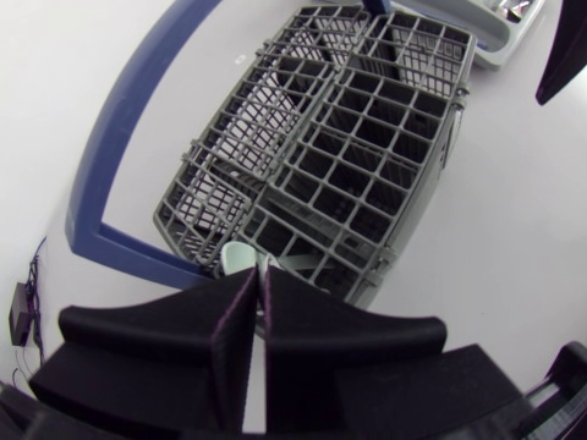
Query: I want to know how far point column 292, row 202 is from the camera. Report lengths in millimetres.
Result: 142mm
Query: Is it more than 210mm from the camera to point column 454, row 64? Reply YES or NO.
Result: NO
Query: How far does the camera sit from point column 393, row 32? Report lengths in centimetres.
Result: 14.6cm
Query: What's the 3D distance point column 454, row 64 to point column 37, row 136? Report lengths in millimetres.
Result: 744mm
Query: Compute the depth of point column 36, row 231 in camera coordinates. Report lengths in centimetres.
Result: 53.9cm
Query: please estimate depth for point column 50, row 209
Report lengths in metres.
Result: 0.544m
